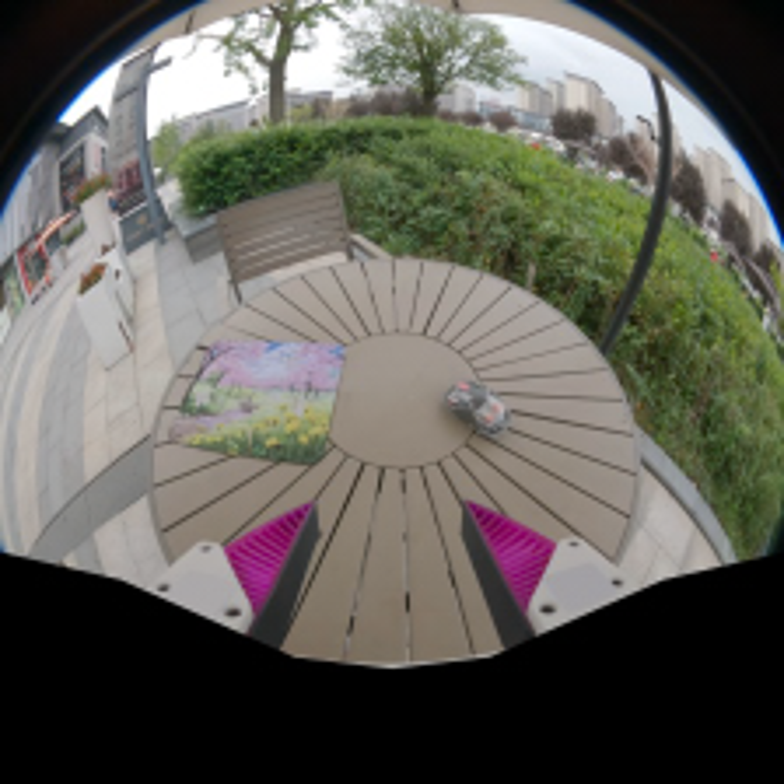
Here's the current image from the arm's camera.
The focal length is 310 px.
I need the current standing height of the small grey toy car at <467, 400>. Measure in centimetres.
~2.9 centimeters.
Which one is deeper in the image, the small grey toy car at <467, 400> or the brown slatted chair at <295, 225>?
The brown slatted chair.
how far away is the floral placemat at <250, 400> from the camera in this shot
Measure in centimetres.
~43.1 centimeters.
